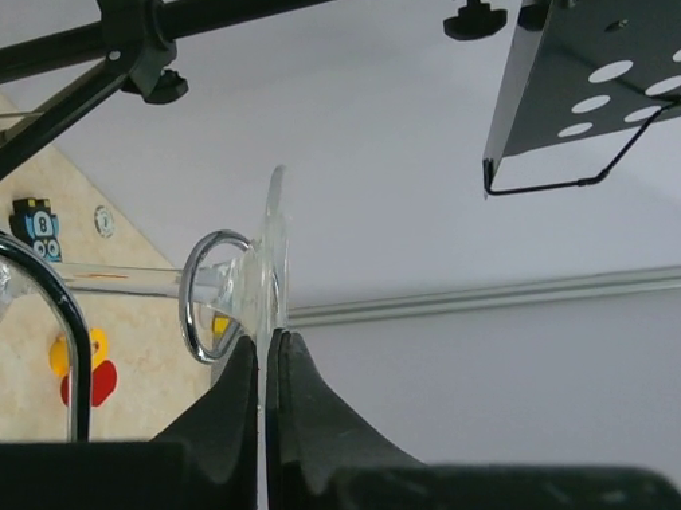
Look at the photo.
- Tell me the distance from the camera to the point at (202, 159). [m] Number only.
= 0.676
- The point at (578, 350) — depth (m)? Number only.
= 0.969
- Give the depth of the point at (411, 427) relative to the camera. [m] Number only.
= 0.959
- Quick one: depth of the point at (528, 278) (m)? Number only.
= 0.997
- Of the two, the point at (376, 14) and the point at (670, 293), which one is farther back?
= point at (670, 293)
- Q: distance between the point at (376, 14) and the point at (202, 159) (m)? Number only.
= 0.268
